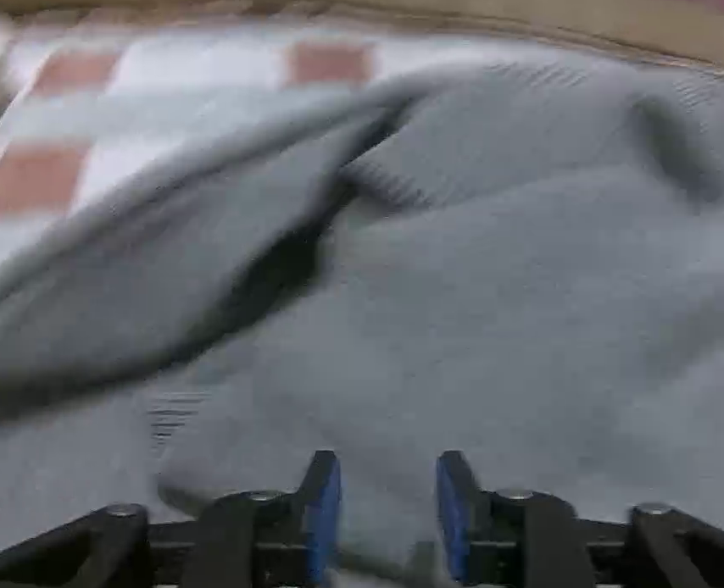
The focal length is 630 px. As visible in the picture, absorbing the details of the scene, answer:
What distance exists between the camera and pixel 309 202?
0.826 feet

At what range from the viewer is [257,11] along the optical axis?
0.519 meters

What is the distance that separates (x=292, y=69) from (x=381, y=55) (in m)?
0.075

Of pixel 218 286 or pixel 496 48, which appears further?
pixel 496 48

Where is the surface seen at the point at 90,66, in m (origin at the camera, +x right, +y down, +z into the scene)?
(-0.213, -0.180, 0.444)

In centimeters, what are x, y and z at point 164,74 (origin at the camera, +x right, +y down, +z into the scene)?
(-14.8, -16.5, 44.1)

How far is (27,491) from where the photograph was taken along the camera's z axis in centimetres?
23.9

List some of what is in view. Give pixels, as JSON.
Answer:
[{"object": "grey garment", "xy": [460, 271]}]

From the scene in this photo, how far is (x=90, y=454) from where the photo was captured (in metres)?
0.254

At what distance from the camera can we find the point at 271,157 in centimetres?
25.0

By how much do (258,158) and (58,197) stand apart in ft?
0.574

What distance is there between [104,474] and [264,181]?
0.141 meters

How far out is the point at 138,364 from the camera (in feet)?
0.836

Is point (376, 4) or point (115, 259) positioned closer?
point (115, 259)

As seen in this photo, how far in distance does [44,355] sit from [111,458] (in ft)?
0.178

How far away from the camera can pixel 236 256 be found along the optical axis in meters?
0.249

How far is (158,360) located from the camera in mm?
258

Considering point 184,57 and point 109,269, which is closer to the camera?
point 109,269
